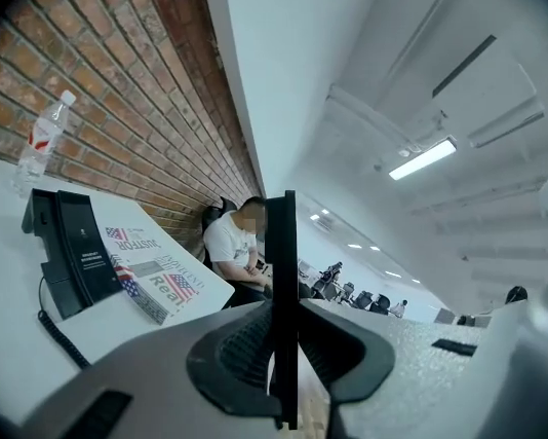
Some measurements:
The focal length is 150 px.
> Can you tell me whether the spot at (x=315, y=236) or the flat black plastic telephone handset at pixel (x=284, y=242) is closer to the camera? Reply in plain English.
Out of the spot at (x=315, y=236) and the flat black plastic telephone handset at pixel (x=284, y=242), closest to the camera is the flat black plastic telephone handset at pixel (x=284, y=242).
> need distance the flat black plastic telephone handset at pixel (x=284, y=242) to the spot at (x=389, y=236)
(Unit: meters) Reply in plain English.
As the crow flies, the flat black plastic telephone handset at pixel (x=284, y=242) to the spot at (x=389, y=236) is 3.99m.
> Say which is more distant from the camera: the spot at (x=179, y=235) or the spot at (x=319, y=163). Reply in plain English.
Of the two, the spot at (x=179, y=235) and the spot at (x=319, y=163), the farther is the spot at (x=319, y=163).
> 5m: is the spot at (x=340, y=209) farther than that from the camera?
No
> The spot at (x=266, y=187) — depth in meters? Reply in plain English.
The distance between the lens and the spot at (x=266, y=187) is 2.07m.
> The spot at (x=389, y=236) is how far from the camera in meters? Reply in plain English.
The distance from the camera to the spot at (x=389, y=236) is 3.06m.
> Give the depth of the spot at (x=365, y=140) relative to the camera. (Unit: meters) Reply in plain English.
In this image, the depth of the spot at (x=365, y=140) is roughly 2.21m.
